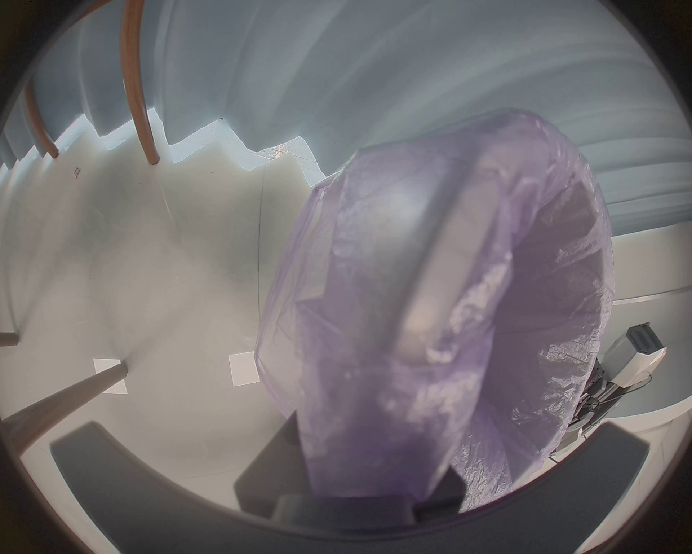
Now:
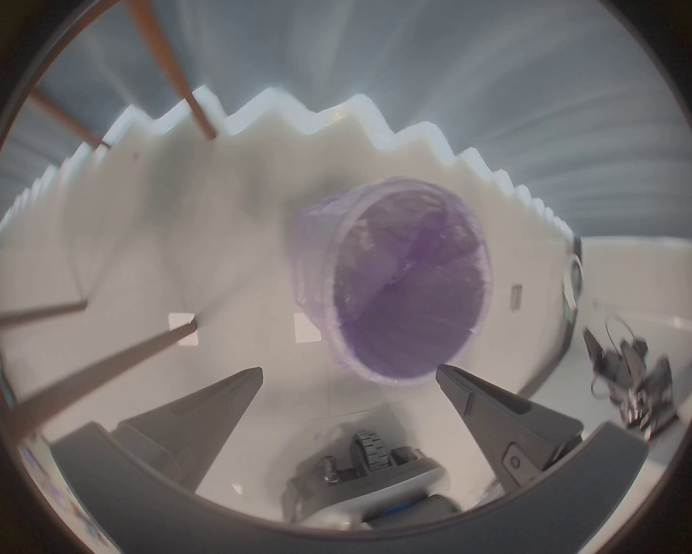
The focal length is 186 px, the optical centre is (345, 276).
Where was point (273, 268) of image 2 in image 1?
[204, 306]
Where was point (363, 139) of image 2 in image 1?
[298, 179]
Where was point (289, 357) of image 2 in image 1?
[228, 401]
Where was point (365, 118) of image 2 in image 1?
[301, 159]
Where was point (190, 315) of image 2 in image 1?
[116, 360]
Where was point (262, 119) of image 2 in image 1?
[204, 151]
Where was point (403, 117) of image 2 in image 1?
[336, 161]
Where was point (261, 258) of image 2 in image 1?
[193, 295]
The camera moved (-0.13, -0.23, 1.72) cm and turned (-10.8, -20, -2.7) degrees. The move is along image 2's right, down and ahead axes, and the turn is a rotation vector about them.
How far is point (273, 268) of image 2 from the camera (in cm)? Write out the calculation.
In image 1: (204, 306)
Lens distortion: too large to triangulate
Depth by eye ≈ 40.3 cm
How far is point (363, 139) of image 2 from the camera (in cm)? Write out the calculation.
In image 1: (298, 179)
Lens distortion: too large to triangulate
Depth by eye ≈ 43.9 cm
